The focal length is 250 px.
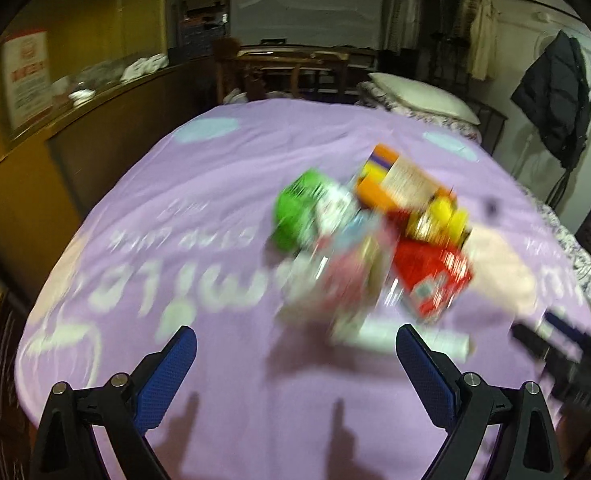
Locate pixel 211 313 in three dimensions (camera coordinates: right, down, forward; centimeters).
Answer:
(-7.2, 6.1, 19.5)

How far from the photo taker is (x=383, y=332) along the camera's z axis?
0.15 meters

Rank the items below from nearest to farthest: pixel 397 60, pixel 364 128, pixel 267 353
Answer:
pixel 267 353, pixel 364 128, pixel 397 60

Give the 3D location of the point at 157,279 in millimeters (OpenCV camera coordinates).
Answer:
(-135, 37, 214)

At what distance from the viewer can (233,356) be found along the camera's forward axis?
0.557 feet

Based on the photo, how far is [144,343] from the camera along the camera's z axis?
6.64 inches

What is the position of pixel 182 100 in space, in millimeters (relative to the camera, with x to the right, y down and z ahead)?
(-491, -620, 883)

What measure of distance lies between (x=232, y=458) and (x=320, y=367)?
0.314ft

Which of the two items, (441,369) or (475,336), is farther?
(475,336)

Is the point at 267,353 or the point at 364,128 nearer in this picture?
the point at 267,353

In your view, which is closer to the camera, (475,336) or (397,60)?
(475,336)

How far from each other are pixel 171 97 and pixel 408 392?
1.05 metres

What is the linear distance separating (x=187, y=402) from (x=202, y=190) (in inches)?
10.07

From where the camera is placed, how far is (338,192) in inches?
9.60

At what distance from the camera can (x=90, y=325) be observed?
17.0 centimetres

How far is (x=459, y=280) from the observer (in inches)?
7.10

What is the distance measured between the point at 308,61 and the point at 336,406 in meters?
1.18

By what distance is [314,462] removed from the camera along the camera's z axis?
4.53 inches

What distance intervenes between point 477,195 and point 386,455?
1.380 feet

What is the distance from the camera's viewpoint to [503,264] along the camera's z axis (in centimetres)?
23.9

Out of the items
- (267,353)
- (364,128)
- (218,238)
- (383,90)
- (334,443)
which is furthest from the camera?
(383,90)

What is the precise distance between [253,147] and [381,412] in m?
0.42

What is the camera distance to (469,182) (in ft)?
1.25
